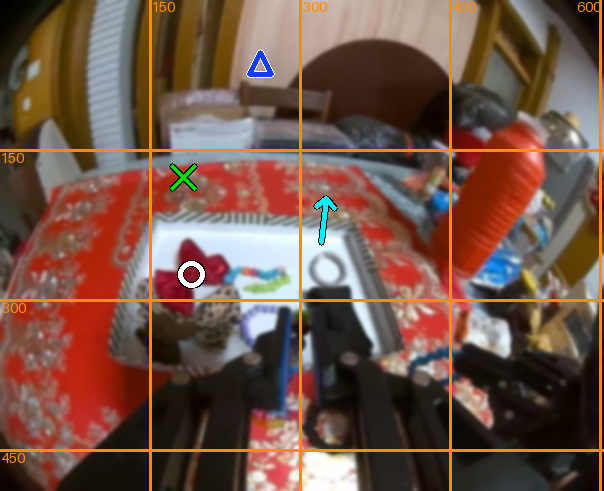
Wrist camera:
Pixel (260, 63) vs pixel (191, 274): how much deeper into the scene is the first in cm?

55.2 centimeters

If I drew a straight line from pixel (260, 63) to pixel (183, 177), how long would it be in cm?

81.2 centimeters

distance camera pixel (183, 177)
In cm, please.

45.1 centimeters

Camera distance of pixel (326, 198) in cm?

49.1 centimeters

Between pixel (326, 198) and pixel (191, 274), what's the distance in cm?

33.1 centimeters

